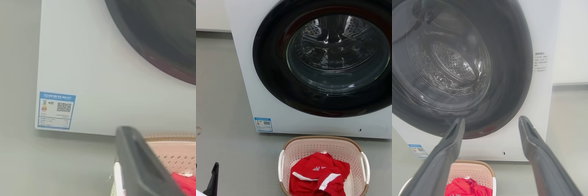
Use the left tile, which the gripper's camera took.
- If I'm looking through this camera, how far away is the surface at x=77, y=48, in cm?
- 52.0 cm
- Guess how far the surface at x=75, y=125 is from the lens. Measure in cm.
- 66.7 cm
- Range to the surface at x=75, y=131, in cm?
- 68.1 cm
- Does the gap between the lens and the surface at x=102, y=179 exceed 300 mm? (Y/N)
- Y
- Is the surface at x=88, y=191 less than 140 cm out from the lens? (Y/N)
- Y
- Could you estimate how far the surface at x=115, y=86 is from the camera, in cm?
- 58.4 cm
